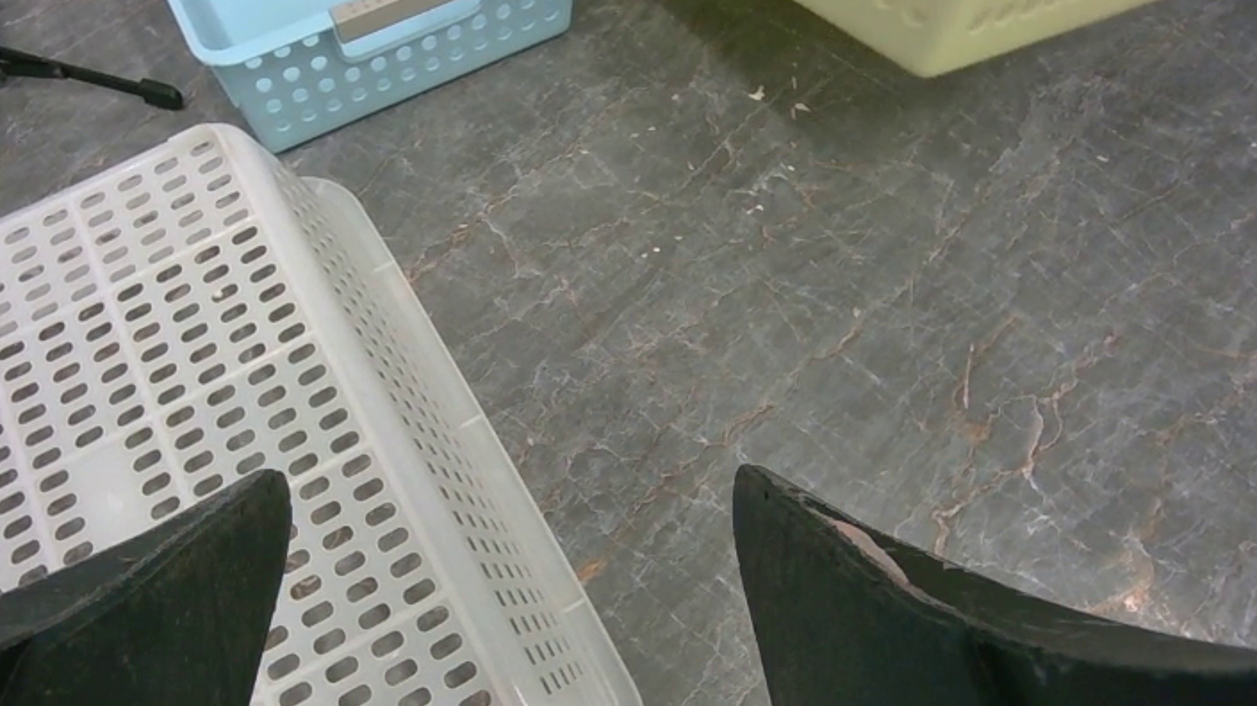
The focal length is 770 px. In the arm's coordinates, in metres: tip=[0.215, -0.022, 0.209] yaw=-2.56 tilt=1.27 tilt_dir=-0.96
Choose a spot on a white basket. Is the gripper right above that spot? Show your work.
White basket: pixel (166, 337)
Spot straight below the gripper: (544, 596)
Gap right in the picture ~ -0.133 m
Gap up in the picture ~ 0.084 m
Picture right, in the arm's axes = (cos(yaw), sin(yaw)) = (cos(-2.56), sin(-2.56)) = (-0.836, -0.549)
Picture up, in the arm's axes = (-sin(yaw), cos(yaw)) = (0.549, -0.836)
Move = gap right * picture right + gap up * picture up = -0.133 * (-0.836, -0.549) + 0.084 * (0.549, -0.836) = (0.157, 0.003) m
Goal = tip + move = (0.215, -0.022) + (0.157, 0.003) = (0.372, -0.019) m
Length of the move = sqrt(0.157**2 + 0.003**2) = 0.157 m
Lined up (within 0.02 m)? 0.157 >= 0.02, so no
